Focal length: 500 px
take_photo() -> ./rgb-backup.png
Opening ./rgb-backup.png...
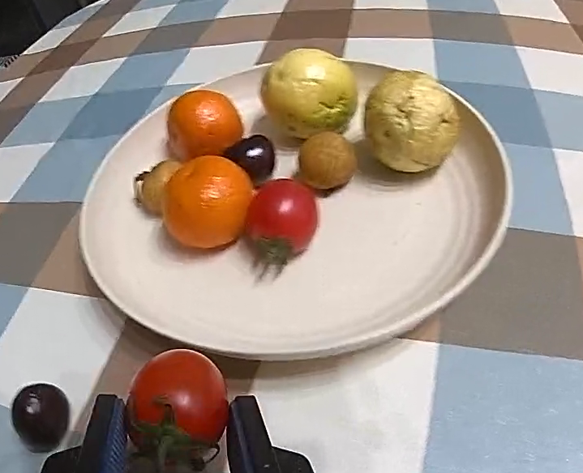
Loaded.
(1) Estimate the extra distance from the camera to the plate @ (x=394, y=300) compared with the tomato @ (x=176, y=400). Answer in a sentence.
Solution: The plate @ (x=394, y=300) sits deeper in the scene than the tomato @ (x=176, y=400), by 84 mm.
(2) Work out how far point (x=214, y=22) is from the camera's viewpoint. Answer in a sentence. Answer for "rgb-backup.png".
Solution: From where the picture was taken, point (x=214, y=22) is about 435 mm away.
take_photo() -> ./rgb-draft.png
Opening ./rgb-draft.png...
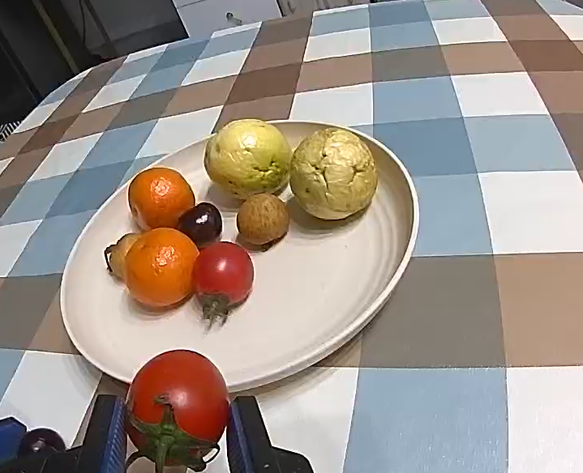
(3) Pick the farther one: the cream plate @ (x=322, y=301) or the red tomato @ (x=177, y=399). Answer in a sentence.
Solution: For the cream plate @ (x=322, y=301) versus the red tomato @ (x=177, y=399), the deeper object is the cream plate.
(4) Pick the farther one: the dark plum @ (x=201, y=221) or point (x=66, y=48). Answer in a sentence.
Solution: Of the dark plum @ (x=201, y=221) and point (x=66, y=48), the more distant from the viewpoint is point (x=66, y=48).
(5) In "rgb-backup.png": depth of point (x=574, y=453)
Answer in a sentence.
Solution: Point (x=574, y=453) has a depth from the camera of 143 mm.
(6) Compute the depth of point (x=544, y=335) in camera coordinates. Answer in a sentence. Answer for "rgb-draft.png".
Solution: Seen from the camera, point (x=544, y=335) lies at a depth of 199 mm.
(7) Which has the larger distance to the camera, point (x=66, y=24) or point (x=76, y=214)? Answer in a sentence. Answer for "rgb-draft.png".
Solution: Of point (x=66, y=24) and point (x=76, y=214), the one with the larger depth is point (x=66, y=24).
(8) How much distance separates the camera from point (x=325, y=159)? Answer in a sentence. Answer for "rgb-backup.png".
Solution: The distance between the lens and point (x=325, y=159) is 225 mm.
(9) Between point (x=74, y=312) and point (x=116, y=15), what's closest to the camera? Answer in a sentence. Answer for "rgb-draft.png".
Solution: Of point (x=116, y=15) and point (x=74, y=312), the one nearer the lens is point (x=74, y=312).
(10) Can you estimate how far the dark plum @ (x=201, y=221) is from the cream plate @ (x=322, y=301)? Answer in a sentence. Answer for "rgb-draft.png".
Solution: A string stretched from the cream plate @ (x=322, y=301) to the dark plum @ (x=201, y=221) would measure 84 mm.
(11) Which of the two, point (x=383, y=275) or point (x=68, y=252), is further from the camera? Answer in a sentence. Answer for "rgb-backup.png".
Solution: Of point (x=383, y=275) and point (x=68, y=252), the one with the larger depth is point (x=68, y=252).
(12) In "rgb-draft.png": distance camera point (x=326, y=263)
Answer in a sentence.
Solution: Seen from the camera, point (x=326, y=263) lies at a depth of 257 mm.
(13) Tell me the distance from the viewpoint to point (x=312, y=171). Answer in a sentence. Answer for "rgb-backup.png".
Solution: Looking through the camera, point (x=312, y=171) is about 228 mm away.
